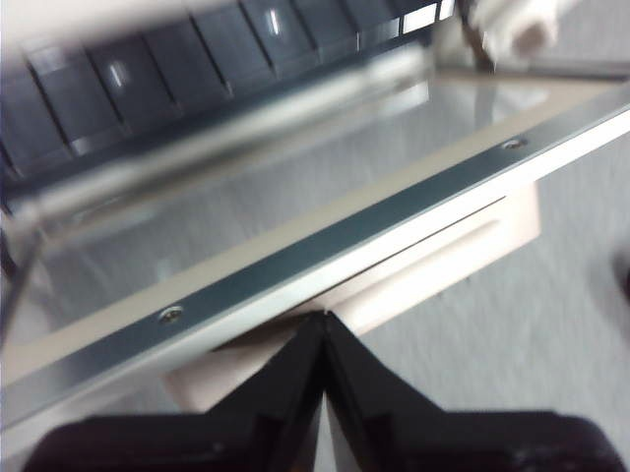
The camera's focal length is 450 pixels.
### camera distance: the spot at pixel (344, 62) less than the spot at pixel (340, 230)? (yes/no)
No.

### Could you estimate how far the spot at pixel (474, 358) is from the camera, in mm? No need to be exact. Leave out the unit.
317

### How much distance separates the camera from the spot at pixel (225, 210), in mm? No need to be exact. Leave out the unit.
252

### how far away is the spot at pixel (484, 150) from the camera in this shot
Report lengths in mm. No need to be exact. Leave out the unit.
136

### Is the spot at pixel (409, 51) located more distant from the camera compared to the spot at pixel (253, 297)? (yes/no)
Yes.

